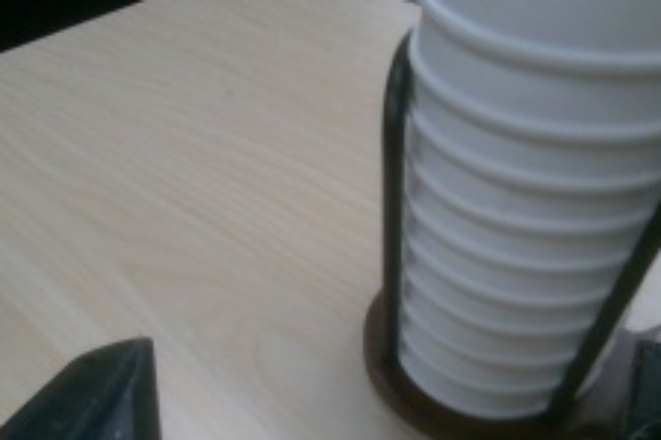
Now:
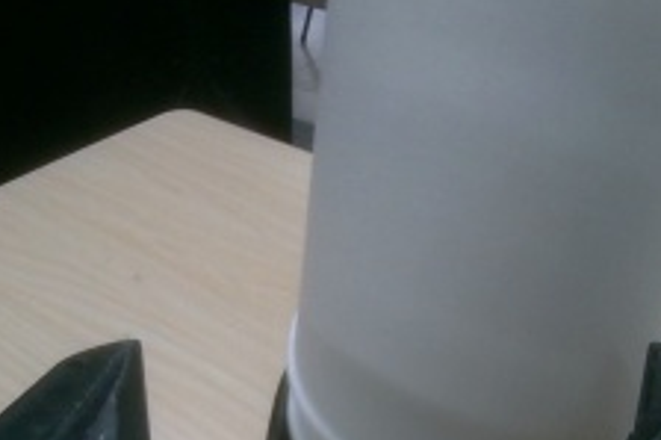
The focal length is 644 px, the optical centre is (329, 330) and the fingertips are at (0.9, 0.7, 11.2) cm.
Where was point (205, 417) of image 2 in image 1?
[296, 204]
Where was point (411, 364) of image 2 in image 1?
out of view
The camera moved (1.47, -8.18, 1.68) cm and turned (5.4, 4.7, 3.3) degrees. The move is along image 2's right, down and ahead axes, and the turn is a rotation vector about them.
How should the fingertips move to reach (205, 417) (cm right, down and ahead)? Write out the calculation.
Match in image 1: (296, 204)
Lens distortion: small
With the camera's turn undone = (296, 204) rotated by (-5.4, -4.7, -3.3) degrees = (238, 269)
Parallax in y = 269 - 417 = -148 px
Pixels from centre = 269 - 330 = -61 px
Depth = (focal length * move down - pixels from centre * move ahead) / parallax = (644 * (-8.18) - (-61) * 1.68) / (-148) = (-5267.92 - (-102.48)) / (-148) = -5165.44 / (-148) = 34.9 cm
Right of the camera = (x - centre x) * depth / focal length = (205 - 329) * 34.9 / 644 = -6.7 cm
Down from the camera = (y - centre y) * depth / focal length = (417 - 330) * 34.9 / 644 = 4.7 cm
From the fingertips = (right, down, depth) - fingertips = (-6.7, 4.7, 34.9) - (0.9, 0.7, 11.2) = (-7.6, 4.0, 23.7) cm
Would closing now pinch that exact spot? no
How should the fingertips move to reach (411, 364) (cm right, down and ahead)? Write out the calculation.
Match in image 1: out of view, so can't triangulate
Estimated depth ~ 12.8 cm
Right of the camera = (x - centre x) * depth / focal length = (411 - 329) * 12.8 / 644 = 1.6 cm
Down from the camera = (y - centre y) * depth / focal length = (364 - 330) * 12.8 / 644 = 0.7 cm
From the fingertips = (right, down, depth) - fingertips = (1.6, 0.7, 12.8) - (0.9, 0.7, 11.2) = (0.7, 0.0, 1.6) cm
Would closing now pinch that exact spot? maybe
